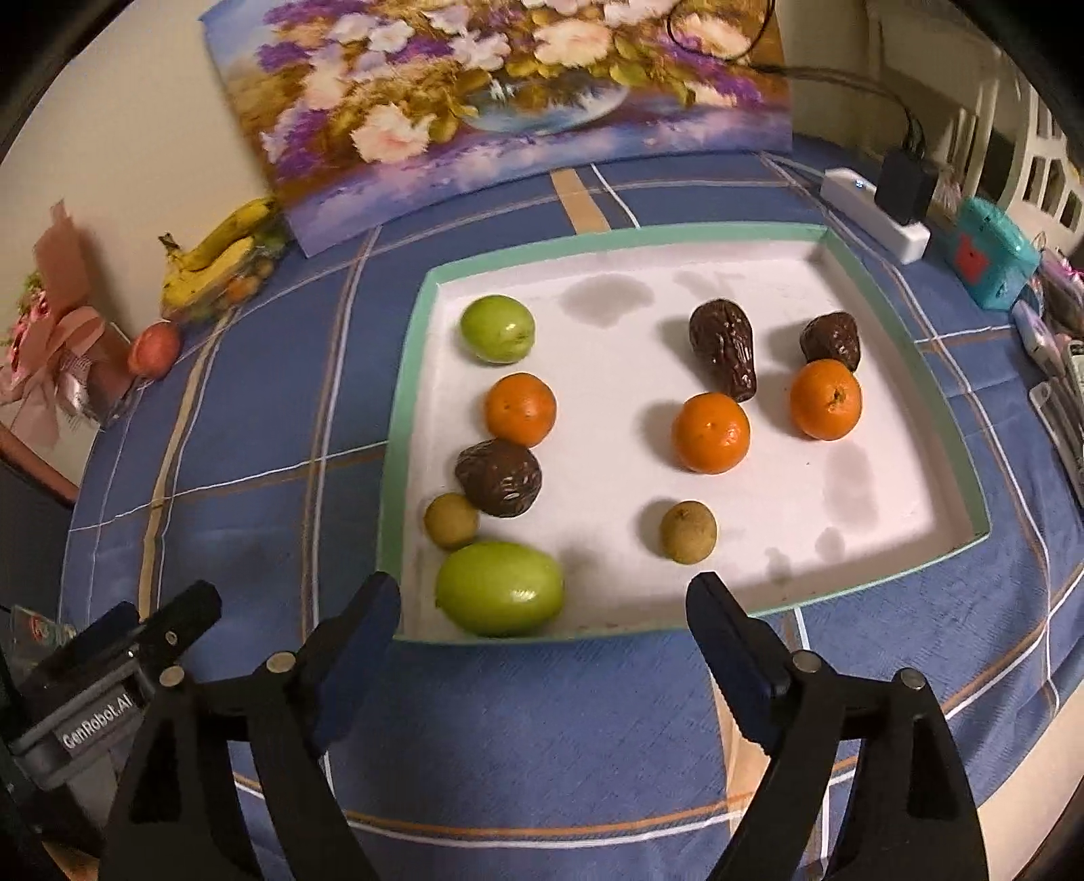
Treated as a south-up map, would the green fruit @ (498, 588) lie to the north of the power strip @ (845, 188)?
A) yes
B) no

A

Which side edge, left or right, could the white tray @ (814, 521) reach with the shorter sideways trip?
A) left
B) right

B

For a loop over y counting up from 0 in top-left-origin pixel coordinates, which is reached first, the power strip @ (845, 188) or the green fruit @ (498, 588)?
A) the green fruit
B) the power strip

B

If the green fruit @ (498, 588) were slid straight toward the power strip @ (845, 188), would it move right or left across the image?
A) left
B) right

B

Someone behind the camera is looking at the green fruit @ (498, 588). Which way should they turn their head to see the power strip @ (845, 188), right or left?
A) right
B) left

A

